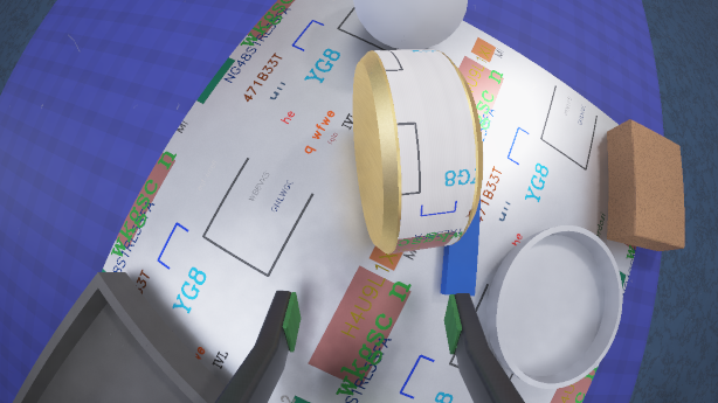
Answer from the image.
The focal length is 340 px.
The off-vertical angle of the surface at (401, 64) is 63 degrees.
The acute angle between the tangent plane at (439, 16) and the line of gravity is 26 degrees.
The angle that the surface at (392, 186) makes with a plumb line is 37 degrees.
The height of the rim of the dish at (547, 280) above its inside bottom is 1.3 centimeters.
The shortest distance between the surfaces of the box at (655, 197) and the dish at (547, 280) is 1.5 centimeters.
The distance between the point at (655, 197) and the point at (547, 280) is 10.0 centimeters.
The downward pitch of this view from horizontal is 79 degrees.
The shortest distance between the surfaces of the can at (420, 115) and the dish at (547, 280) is 4.5 centimeters.
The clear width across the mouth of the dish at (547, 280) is 9.1 centimeters.
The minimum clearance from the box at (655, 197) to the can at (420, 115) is 13.0 centimeters.
